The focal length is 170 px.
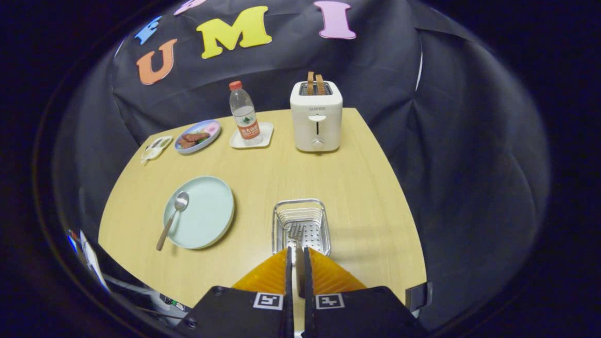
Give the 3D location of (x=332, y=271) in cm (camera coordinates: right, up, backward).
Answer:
(2.2, -7.9, -9.1)

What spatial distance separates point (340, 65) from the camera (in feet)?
2.012

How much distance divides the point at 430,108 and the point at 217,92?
1.049 m

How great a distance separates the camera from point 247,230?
30.1cm

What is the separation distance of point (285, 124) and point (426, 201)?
807 millimetres

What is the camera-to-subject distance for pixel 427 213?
0.654m

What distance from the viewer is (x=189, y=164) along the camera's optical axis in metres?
0.477

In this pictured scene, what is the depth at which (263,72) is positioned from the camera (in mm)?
646

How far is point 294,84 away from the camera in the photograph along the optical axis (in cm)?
69.9

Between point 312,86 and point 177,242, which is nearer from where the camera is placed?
point 177,242

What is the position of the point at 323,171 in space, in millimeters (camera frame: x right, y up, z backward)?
(56, -6, -411)

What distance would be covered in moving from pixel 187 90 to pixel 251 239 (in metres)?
0.921

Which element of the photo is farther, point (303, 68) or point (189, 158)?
point (303, 68)

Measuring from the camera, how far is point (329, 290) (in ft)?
0.224

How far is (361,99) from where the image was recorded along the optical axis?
73.4 centimetres

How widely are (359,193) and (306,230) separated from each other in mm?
150

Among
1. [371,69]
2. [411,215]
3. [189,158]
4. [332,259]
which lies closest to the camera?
[332,259]
